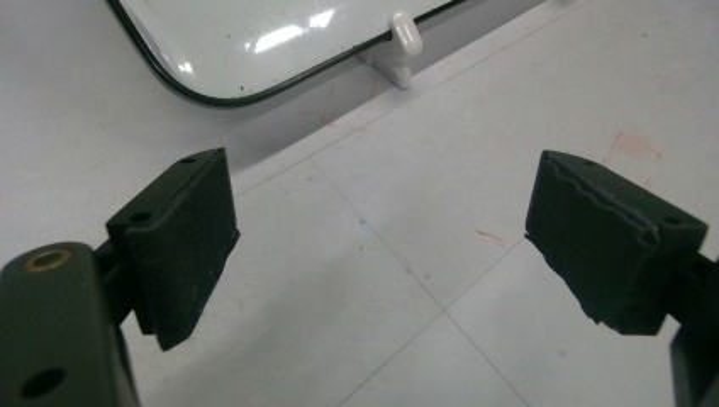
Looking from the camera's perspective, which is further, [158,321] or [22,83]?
[22,83]

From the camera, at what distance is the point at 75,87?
0.189 meters

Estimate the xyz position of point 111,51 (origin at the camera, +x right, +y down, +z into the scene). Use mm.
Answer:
(-138, -85, 204)

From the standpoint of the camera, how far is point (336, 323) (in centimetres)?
14.0

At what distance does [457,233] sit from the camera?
0.540ft

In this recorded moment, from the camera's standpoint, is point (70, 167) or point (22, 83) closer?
point (70, 167)

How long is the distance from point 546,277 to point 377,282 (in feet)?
0.244

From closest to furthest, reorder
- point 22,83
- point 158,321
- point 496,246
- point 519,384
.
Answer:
point 158,321
point 519,384
point 496,246
point 22,83

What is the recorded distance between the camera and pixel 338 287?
0.481 feet

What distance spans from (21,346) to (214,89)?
117mm

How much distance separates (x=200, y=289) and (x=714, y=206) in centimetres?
24.4

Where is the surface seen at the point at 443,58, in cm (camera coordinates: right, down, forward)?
(5.3, -8.9, 22.5)

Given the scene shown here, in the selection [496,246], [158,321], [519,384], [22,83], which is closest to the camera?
[158,321]

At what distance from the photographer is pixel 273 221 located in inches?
6.24

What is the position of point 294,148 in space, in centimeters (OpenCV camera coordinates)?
(-3.1, -2.7, 17.9)

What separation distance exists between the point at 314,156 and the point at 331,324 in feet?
0.262

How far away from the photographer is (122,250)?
6.6 cm

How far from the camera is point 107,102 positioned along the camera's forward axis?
0.610 feet

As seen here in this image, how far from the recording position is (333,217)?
16.2 cm

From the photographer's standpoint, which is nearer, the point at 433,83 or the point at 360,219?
the point at 360,219

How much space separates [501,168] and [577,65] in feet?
0.366

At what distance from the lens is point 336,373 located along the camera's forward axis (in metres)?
0.130

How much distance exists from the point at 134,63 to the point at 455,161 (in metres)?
0.182
